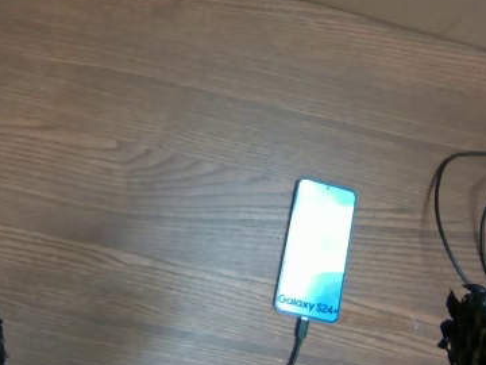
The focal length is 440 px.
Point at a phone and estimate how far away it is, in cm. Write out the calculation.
Location: (311, 284)
Opposite edges: (305, 315), (330, 185)
Span in pixels = √((330 - 305)² + (315 - 185)²) = 132 px
Actual span ≈ 15.5 cm
Depth = focal length · actual span / span in pixels = 440 · 15.5 / 132 = 51.7 cm
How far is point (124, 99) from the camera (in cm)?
53.1
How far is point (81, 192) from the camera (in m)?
0.498
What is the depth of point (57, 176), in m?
0.498
